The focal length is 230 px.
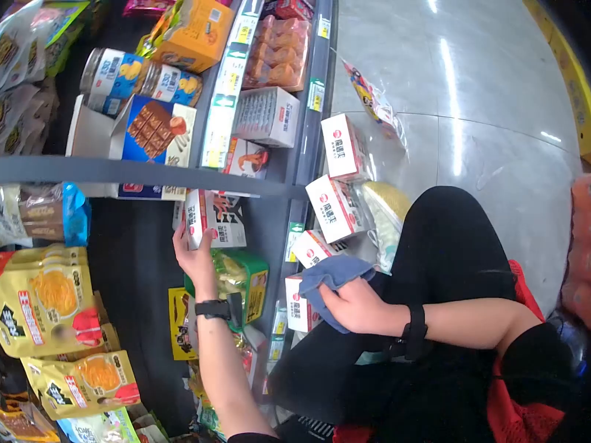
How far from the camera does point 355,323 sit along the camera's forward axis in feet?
0.957

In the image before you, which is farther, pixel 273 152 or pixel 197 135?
pixel 273 152

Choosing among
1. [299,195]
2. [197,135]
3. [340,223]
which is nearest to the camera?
[197,135]

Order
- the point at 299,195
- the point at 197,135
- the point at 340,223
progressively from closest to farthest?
1. the point at 197,135
2. the point at 340,223
3. the point at 299,195

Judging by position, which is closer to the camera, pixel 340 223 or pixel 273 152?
pixel 340 223

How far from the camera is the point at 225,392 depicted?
30.1 cm

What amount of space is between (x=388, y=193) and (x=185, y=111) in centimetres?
42.9

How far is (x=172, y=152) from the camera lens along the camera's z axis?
314mm

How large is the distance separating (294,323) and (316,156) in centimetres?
42.3

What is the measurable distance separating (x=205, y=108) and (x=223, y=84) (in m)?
0.051

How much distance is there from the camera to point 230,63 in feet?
1.019

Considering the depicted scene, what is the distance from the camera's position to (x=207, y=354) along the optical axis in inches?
13.40

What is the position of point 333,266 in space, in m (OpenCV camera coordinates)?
(0.059, 0.069, 0.343)

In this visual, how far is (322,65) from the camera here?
524 mm

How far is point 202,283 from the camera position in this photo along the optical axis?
403mm

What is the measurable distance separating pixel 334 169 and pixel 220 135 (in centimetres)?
24.6

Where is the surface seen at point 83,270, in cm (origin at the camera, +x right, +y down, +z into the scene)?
(-33.5, 7.7, 23.6)

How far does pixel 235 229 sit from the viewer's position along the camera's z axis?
0.547m

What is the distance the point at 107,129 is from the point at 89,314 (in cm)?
35.6

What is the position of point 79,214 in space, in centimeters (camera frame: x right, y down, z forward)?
(-29.4, -1.2, 20.5)

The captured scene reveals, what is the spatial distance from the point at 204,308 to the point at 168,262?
0.388m

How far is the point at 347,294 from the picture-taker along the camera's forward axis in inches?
12.01

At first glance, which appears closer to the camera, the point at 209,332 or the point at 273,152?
the point at 209,332
